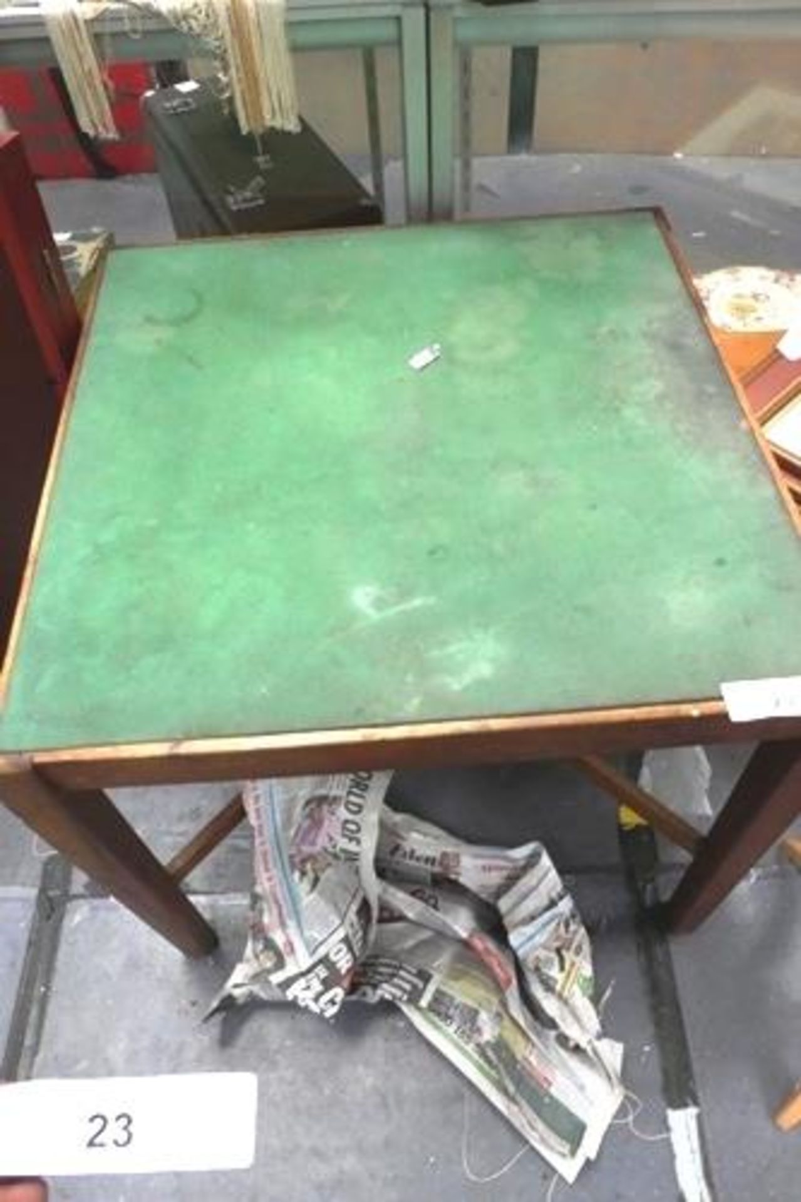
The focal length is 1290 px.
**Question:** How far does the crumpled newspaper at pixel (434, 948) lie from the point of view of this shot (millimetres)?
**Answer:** 1385 mm

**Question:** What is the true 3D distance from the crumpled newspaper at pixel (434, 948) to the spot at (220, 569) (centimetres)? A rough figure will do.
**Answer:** 56 cm

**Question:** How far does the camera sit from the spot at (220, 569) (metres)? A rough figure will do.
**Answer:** 1.05 m

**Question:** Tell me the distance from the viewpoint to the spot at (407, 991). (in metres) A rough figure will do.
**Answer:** 1.36 m

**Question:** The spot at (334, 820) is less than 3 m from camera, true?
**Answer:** Yes

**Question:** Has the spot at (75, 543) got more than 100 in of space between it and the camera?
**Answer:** No

